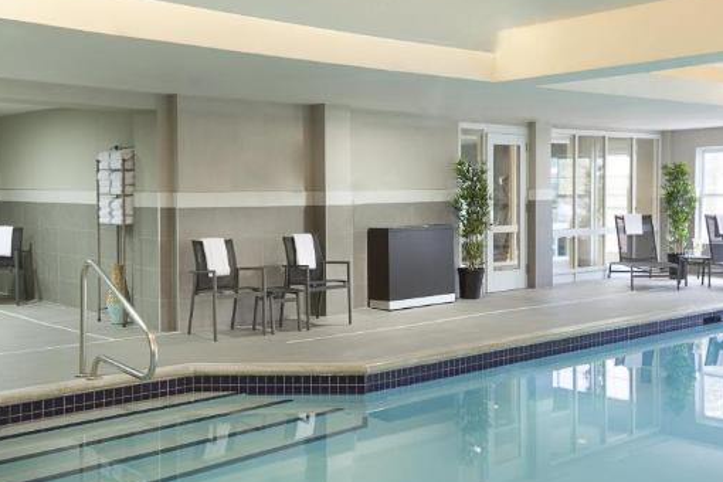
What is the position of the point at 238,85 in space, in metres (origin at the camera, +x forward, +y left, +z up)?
(8.63, 1.07, 1.35)

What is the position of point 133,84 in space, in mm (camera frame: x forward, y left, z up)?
(8584, 1981, 1353)

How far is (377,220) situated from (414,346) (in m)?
3.31

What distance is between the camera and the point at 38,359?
24.9 ft

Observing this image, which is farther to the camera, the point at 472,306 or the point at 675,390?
the point at 472,306

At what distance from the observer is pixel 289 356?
7699 mm

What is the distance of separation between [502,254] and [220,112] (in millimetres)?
4885

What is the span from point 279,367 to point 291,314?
2.96m

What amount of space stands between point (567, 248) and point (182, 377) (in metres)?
8.37

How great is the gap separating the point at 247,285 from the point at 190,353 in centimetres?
206

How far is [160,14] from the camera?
6543mm

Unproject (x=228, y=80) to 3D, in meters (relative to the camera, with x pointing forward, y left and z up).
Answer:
(8.27, 1.11, 1.35)

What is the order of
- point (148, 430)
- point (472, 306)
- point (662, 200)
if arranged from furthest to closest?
point (662, 200) > point (472, 306) > point (148, 430)

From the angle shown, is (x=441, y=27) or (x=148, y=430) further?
(x=441, y=27)

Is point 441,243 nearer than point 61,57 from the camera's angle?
No

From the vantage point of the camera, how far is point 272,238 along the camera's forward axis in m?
10.0

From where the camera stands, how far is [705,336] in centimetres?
1000

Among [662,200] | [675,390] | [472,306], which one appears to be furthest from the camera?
[662,200]

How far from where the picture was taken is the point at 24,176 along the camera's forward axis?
12.2m

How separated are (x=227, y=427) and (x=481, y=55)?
4.10m

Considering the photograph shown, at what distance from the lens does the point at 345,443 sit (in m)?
5.97

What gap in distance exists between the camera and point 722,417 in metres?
6.50

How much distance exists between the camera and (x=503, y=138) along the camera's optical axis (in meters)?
12.7
